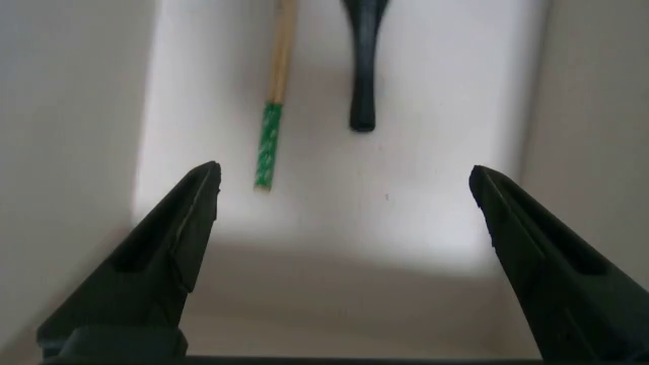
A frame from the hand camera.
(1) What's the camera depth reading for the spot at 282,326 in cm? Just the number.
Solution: 27.8
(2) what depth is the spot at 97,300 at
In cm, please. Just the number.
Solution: 6.9
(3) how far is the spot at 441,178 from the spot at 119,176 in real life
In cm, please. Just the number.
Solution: 25.1
